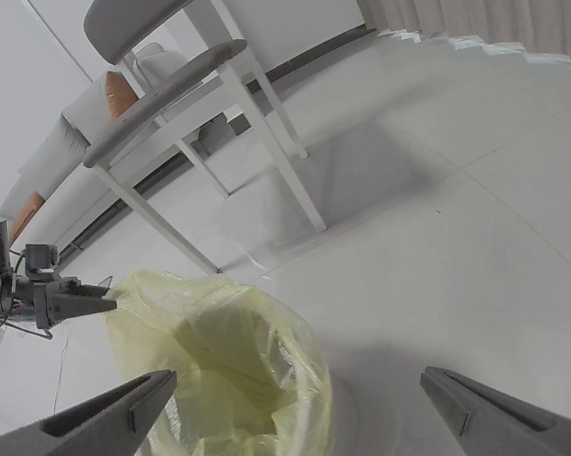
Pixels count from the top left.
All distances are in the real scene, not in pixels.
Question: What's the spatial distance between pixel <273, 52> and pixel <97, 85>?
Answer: 127.3 cm

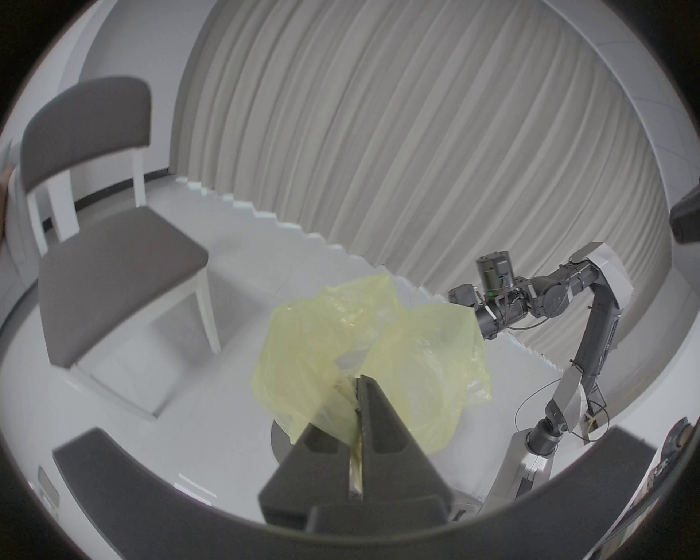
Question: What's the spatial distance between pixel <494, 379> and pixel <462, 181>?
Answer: 134.9 cm

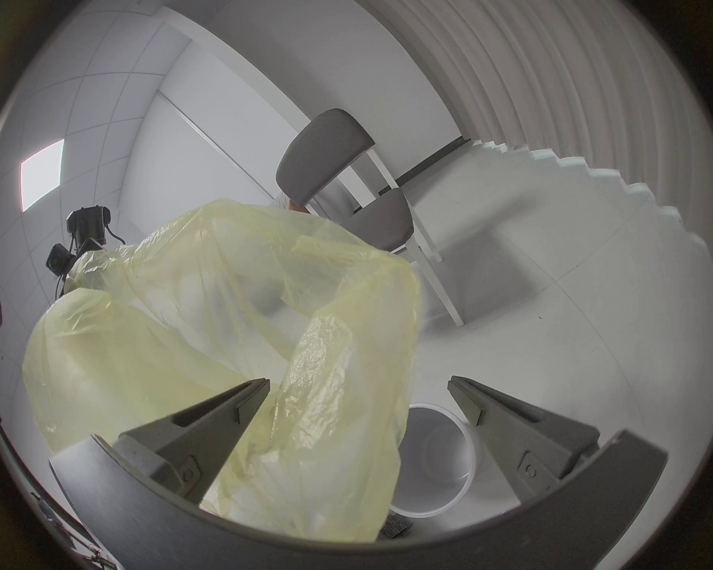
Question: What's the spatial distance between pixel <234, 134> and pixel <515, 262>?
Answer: 255.0 cm

